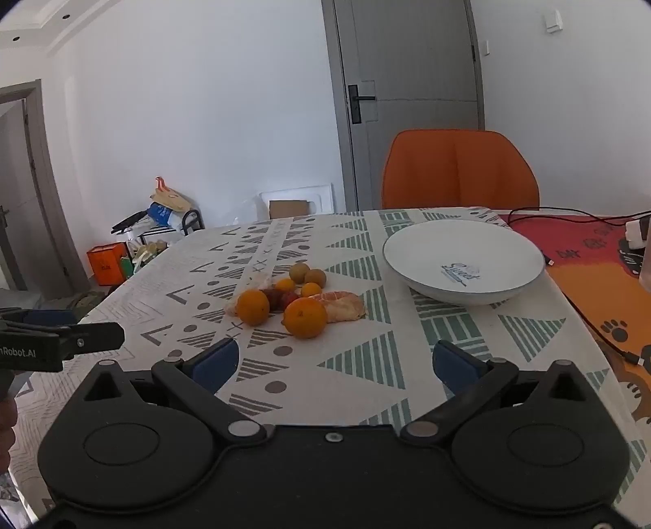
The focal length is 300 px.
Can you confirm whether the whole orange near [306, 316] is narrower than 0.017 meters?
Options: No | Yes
No
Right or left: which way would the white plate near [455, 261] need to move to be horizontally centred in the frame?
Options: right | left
left
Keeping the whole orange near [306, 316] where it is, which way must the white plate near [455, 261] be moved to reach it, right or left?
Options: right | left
left
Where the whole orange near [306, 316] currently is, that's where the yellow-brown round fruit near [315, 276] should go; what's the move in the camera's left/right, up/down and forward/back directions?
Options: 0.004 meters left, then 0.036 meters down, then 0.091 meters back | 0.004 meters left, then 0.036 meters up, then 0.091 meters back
0.004 meters left, then 0.036 meters down, then 0.091 meters back
